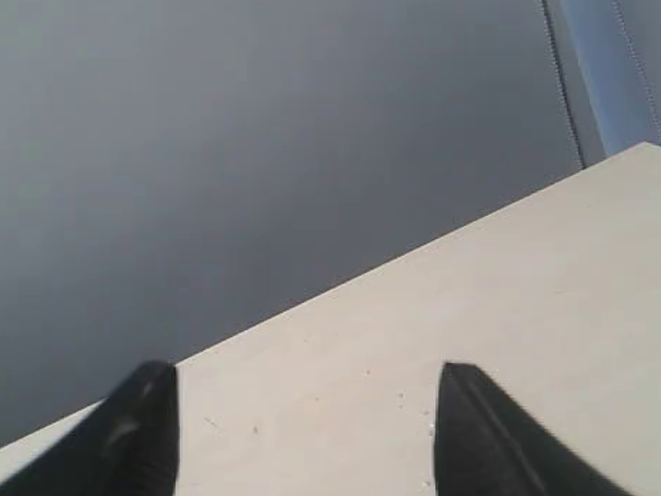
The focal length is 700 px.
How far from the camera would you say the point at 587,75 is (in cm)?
99.4

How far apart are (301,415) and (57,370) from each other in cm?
57.2

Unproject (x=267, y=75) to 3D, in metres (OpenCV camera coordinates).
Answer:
(-0.083, -0.228, 0.917)

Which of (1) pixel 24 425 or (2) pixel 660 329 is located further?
(1) pixel 24 425

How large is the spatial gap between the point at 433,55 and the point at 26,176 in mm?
558

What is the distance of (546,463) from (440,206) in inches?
37.35

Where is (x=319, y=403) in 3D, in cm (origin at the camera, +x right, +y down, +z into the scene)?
(-0.9, 11.9, 54.6)

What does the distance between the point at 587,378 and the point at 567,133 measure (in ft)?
2.107

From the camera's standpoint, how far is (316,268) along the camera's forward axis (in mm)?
1016

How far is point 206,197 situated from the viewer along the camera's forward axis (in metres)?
0.952

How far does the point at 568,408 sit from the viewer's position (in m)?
0.436

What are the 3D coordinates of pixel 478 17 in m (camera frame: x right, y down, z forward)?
(0.199, -0.309, 0.944)

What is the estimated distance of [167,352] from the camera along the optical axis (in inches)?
39.78

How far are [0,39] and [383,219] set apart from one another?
21.54 inches

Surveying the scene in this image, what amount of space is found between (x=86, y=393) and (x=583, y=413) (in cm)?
77.0

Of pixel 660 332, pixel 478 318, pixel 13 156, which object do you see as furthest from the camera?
pixel 13 156

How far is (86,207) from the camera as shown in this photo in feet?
3.031

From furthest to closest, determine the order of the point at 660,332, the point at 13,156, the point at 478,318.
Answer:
the point at 13,156 → the point at 478,318 → the point at 660,332

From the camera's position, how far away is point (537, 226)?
0.652 metres

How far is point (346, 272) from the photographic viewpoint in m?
1.027

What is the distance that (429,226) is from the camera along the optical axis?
3.375 ft

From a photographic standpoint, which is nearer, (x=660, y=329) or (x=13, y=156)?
(x=660, y=329)

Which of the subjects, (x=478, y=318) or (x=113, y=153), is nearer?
(x=478, y=318)
